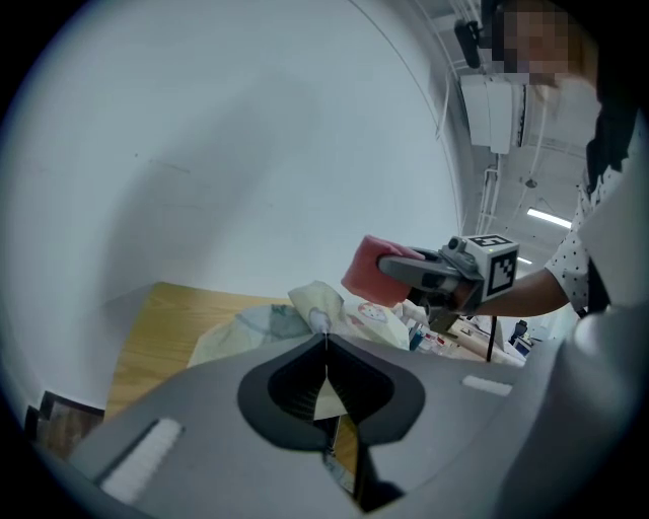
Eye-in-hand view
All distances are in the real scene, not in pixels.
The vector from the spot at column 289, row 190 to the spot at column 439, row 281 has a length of 38 cm.
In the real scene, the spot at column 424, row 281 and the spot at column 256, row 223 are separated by 36 cm, point to point.
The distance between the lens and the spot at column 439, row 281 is 16 cm.
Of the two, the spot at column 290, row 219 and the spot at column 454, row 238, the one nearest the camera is the spot at column 454, row 238.
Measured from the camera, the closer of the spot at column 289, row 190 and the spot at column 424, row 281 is the spot at column 424, row 281.
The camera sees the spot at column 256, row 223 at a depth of 35 cm.
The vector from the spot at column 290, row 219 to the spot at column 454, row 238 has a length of 37 cm.
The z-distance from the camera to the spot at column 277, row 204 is 37 cm.
